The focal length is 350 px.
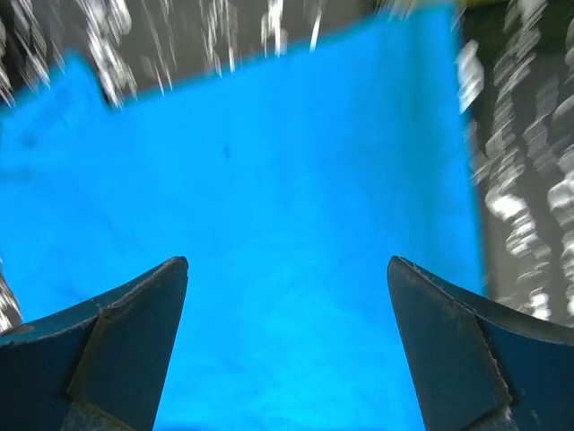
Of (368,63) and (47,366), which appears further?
(368,63)

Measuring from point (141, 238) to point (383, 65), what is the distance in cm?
34.2

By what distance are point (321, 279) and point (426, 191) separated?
0.145 metres

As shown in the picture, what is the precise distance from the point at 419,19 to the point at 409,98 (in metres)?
0.072

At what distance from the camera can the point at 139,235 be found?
0.438 m

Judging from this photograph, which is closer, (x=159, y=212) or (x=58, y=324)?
(x=58, y=324)

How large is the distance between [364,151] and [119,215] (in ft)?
1.014

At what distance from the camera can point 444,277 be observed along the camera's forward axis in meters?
0.360

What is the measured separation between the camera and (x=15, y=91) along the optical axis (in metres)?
0.451

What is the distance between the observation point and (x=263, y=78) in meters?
0.373

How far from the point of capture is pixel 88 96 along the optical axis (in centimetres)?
42.5

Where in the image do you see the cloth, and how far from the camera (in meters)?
[287,162], 0.381 meters

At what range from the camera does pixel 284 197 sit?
38.7 cm

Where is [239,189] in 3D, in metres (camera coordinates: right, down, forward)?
(-0.057, -0.033, 0.398)

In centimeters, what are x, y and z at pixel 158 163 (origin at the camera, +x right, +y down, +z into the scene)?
(-15.7, -6.6, 41.7)

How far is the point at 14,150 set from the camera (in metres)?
0.463

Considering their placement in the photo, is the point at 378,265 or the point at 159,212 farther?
the point at 159,212

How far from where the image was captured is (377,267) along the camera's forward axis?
1.230ft
